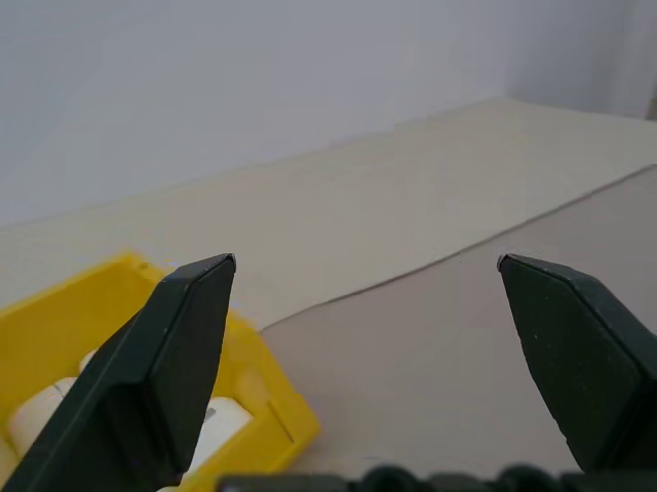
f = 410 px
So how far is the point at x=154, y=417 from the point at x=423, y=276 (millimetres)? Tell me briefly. My estimate is 299mm.
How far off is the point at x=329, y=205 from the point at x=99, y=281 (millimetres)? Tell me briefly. Around 283mm, point to point.
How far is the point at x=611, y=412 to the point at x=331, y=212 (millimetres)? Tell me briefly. 417mm
